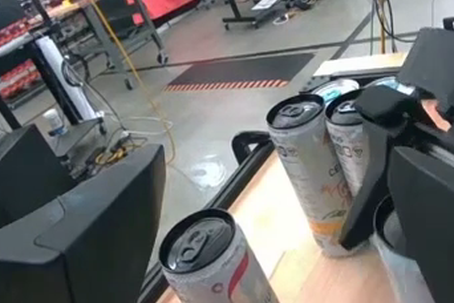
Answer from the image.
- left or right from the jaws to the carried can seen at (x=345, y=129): right
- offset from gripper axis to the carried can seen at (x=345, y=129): right by 7.1 centimetres, down by 8.7 centimetres
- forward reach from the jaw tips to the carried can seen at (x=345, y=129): 20.4 centimetres
